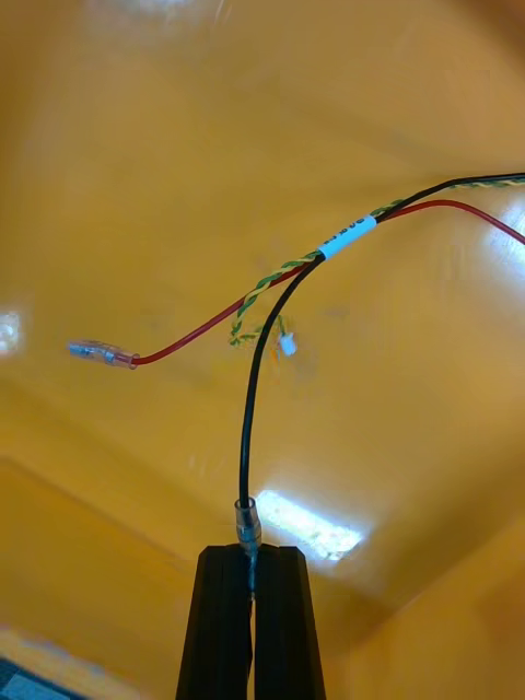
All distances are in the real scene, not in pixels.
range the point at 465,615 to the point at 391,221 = 19.1 centimeters
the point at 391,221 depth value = 16.1 centimeters
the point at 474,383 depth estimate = 18.3 centimeters
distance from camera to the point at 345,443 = 19.8 centimeters
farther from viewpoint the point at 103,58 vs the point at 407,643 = the point at 407,643
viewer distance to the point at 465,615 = 20.9 centimeters
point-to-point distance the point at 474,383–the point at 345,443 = 6.1 centimeters
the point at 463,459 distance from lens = 19.8 centimeters
